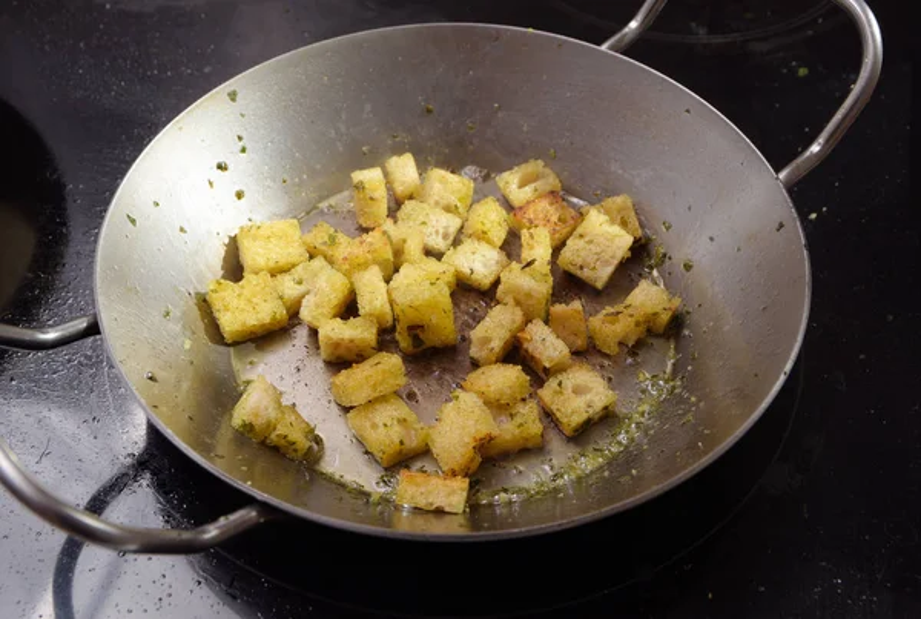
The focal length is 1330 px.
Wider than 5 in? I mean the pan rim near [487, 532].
yes
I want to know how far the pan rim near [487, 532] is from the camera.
Looks like 51.7 cm.
